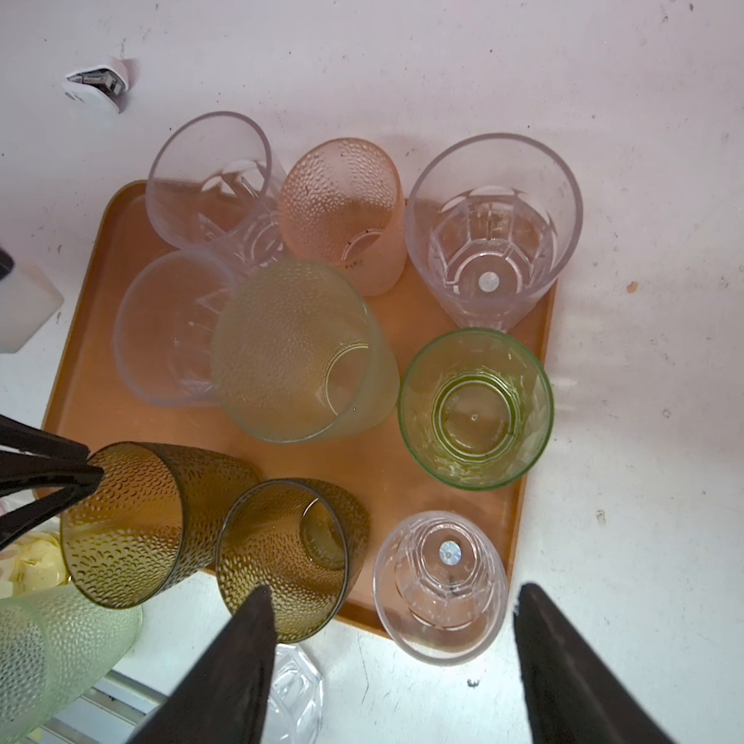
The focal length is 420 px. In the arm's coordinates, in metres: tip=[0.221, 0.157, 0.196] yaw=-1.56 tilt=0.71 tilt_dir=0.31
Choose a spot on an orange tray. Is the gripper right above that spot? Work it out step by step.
Orange tray: pixel (96, 414)
Going straight down, the gripper lands at: (445, 521)
Gap right in the picture ~ -0.288 m
Gap up in the picture ~ 0.068 m
Picture right, in the arm's axes = (cos(yaw), sin(yaw)) = (cos(-1.56), sin(-1.56)) = (0.011, -1.000)
Picture up, in the arm's axes = (-sin(yaw), cos(yaw)) = (1.000, 0.011)
Move = gap right * picture right + gap up * picture up = -0.288 * (0.011, -1.000) + 0.068 * (1.000, 0.011) = (0.065, 0.289) m
Goal = tip + move = (0.221, 0.157) + (0.065, 0.289) = (0.286, 0.446) m
Distance to move = sqrt(0.065**2 + 0.289**2) = 0.296 m
Lined up (within 0.02 m)? 0.296 >= 0.02, so no
